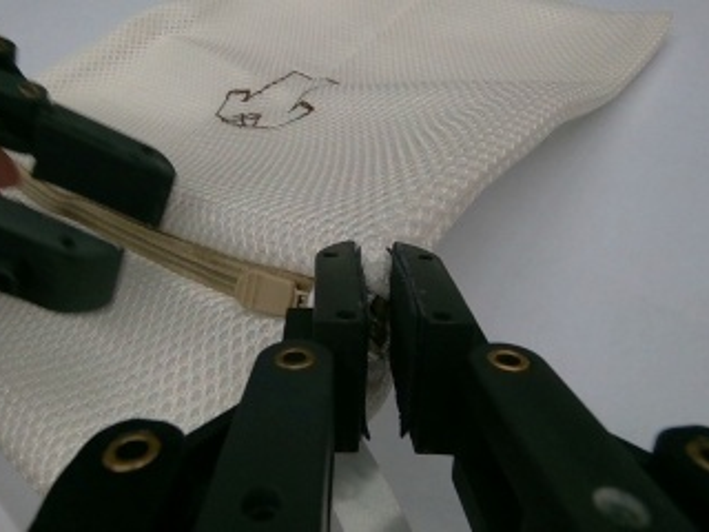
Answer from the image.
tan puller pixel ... (264, 291)
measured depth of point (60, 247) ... 82 mm
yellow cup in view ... no
